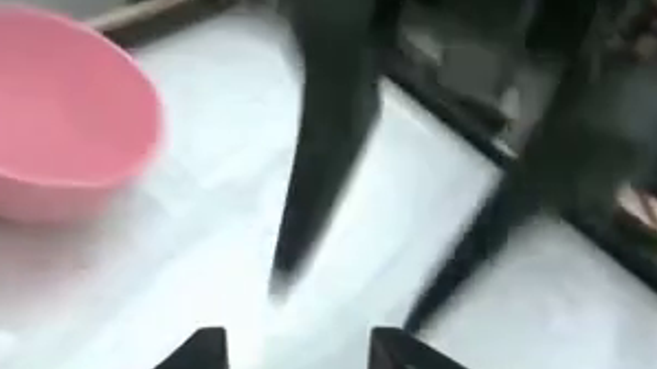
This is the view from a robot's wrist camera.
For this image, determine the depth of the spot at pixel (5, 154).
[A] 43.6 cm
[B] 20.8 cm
A
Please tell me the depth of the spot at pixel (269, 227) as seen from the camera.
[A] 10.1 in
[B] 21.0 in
B
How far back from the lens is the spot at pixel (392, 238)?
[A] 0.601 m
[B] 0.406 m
A
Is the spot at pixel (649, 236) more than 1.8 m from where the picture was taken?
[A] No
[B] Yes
A
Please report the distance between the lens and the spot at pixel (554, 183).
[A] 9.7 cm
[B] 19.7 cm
B
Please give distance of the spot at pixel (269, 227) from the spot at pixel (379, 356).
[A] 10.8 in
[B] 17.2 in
B
